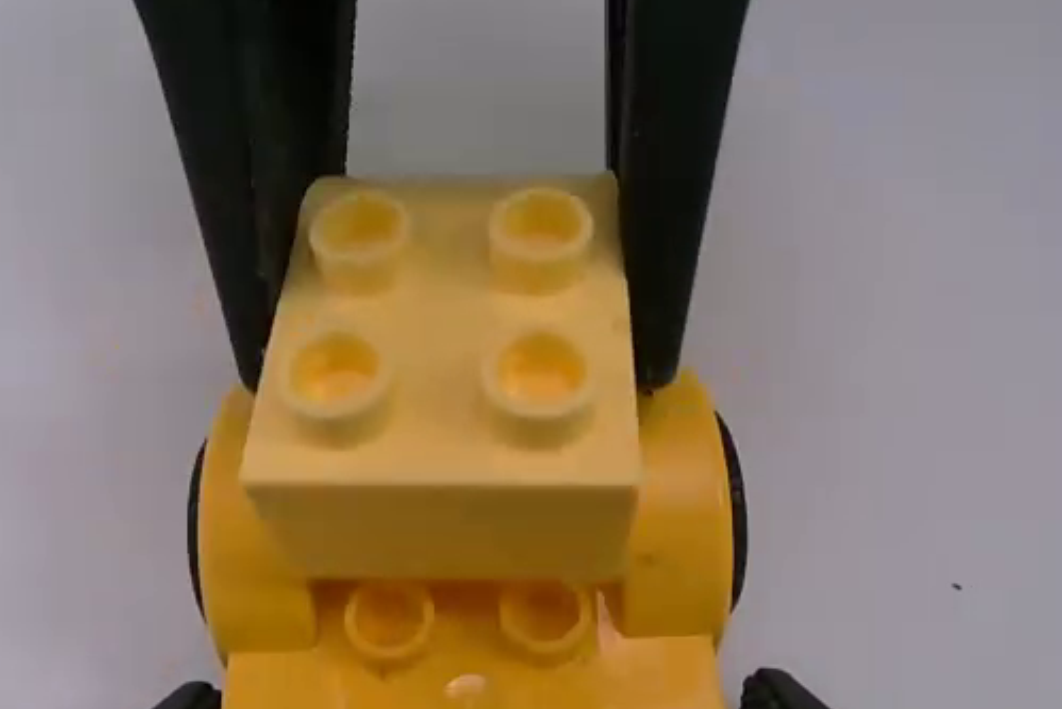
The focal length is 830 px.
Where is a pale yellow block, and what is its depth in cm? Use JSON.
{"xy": [445, 526], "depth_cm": 7.1}
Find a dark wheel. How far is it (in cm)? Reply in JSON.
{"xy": [737, 514], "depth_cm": 9.1}
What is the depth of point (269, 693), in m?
0.084
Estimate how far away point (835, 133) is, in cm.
16.3
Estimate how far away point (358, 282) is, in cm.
7.6
